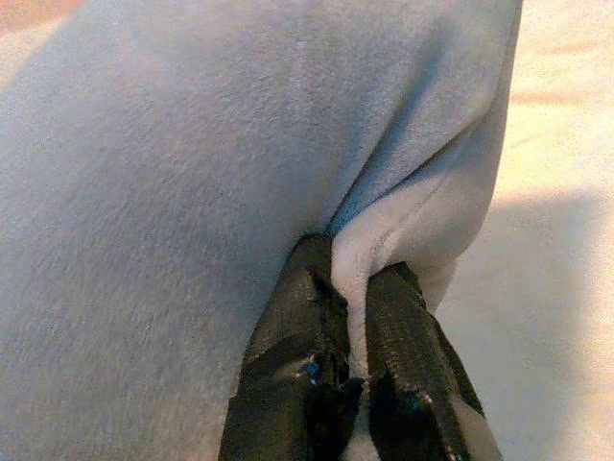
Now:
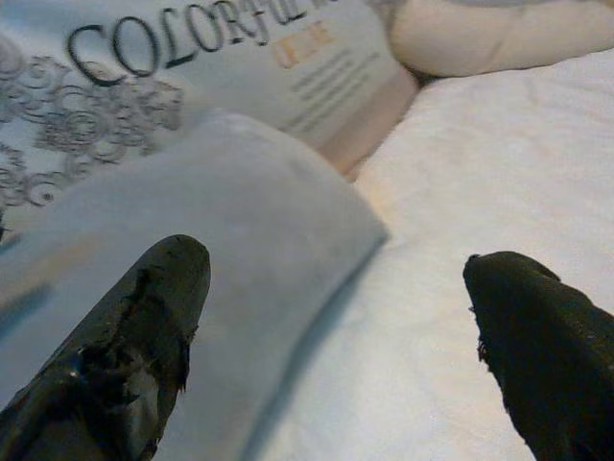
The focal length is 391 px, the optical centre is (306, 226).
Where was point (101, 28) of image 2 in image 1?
out of view
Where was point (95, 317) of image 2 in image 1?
on the gripper
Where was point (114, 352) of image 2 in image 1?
on the gripper
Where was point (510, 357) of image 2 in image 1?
on the gripper
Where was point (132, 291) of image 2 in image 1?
on the gripper
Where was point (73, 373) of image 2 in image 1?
on the gripper
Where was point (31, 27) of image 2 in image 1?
out of view
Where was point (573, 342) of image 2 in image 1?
on the gripper
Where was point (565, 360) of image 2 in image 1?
on the gripper
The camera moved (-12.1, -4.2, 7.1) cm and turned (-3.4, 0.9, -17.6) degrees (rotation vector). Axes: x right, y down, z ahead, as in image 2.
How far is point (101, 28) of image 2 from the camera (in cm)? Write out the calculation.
In image 1: out of view, so can't triangulate
Depth ≈ 36.3 cm
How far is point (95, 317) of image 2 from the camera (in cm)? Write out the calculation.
In image 1: it moves with the camera, so can't triangulate
Depth ≈ 6.7 cm
